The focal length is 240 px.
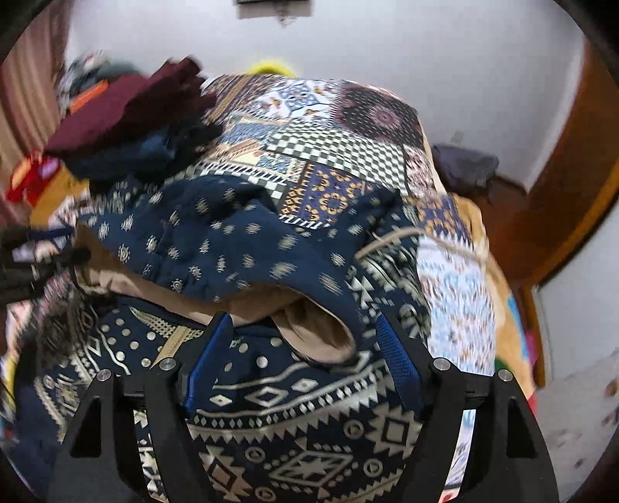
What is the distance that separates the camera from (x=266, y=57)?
1.021 meters

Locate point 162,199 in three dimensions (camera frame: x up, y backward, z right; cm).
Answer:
(4.8, -16.7, -11.5)

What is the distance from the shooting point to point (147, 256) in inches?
6.05

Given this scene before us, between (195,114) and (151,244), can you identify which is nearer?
(151,244)

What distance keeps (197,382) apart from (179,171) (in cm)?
37.7

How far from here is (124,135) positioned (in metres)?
0.241

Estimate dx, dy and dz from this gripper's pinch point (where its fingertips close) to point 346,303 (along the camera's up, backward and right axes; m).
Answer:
(0.009, -0.006, 0.025)

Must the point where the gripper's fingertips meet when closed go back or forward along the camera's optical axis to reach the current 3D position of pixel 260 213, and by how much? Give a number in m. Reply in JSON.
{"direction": "forward", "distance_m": 0.045}

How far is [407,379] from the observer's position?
0.232 feet

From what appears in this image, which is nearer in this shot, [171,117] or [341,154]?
[171,117]

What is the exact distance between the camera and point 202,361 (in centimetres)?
7.3

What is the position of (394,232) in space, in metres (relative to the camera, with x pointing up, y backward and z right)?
(0.024, -0.221, 0.090)

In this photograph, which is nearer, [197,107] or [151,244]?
[151,244]

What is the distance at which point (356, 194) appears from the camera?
1.189 ft

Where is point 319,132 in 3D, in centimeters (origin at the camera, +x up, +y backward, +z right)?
(27.6, -47.4, 3.8)

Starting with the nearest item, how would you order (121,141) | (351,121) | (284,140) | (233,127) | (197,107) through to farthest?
(121,141), (197,107), (284,140), (233,127), (351,121)

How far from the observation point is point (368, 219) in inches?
8.70

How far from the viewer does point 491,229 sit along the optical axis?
3.593 ft

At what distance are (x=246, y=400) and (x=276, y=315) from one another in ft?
0.213

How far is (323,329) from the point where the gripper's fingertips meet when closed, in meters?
0.025

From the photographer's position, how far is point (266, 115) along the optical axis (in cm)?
50.7

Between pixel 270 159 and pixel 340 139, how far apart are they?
0.174m

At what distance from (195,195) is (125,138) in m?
0.234

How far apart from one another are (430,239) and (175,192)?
26.8 cm

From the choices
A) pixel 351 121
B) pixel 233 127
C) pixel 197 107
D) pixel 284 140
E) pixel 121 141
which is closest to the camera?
pixel 121 141

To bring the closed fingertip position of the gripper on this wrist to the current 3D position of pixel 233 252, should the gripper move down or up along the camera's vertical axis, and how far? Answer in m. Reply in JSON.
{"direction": "up", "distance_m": 0.040}

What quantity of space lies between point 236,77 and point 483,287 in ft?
2.672
